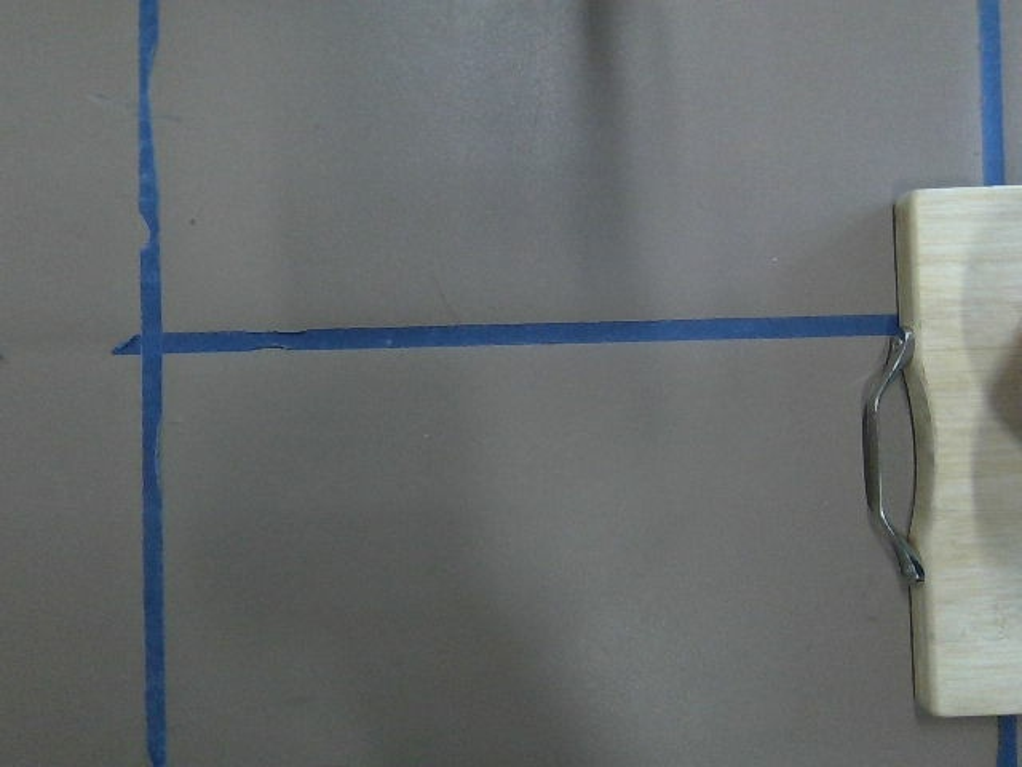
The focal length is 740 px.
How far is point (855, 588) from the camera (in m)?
0.348
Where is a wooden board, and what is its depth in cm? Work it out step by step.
Position in the image: (960, 235)
Endpoints: (958, 189), (958, 715)
Size in the image = 715 - 189 = 526 px
Physical size ≈ 23.8 cm
Depth = focal length * physical size / size in the image = 740 * 23.8 / 526 = 33.5 cm
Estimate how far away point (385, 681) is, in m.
0.351
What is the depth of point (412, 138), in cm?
35.3
